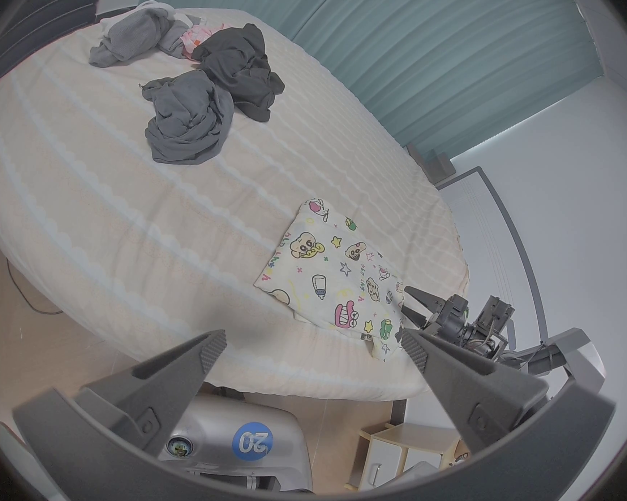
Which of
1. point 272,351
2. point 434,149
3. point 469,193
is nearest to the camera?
point 272,351

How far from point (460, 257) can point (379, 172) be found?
587mm

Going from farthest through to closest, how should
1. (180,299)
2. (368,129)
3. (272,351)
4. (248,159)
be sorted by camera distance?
1. (368,129)
2. (248,159)
3. (272,351)
4. (180,299)

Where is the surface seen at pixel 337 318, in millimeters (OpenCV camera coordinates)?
(36, 102, 274)

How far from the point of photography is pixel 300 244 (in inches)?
10.42

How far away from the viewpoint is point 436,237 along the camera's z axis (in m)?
0.763

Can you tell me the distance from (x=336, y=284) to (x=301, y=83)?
0.732m

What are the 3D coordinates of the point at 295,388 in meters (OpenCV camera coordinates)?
(-0.027, 0.215, 0.252)

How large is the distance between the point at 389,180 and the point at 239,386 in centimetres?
81.6

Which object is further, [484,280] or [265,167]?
[484,280]

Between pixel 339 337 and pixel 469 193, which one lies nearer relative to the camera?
pixel 339 337

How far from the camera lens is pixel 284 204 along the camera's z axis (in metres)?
0.320

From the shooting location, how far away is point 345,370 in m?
0.300

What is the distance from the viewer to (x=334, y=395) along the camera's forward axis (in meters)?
0.297

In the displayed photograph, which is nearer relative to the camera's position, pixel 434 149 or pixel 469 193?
pixel 469 193

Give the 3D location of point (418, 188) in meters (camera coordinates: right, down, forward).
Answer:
(0.592, -0.345, 0.935)

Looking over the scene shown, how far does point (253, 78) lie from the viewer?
0.269m

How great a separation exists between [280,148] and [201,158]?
175 millimetres

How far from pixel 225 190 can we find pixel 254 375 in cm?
26.5

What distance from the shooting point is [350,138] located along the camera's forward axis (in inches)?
24.44

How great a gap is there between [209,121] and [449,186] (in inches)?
69.73

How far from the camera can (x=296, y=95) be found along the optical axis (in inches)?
19.29

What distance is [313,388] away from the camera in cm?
26.8
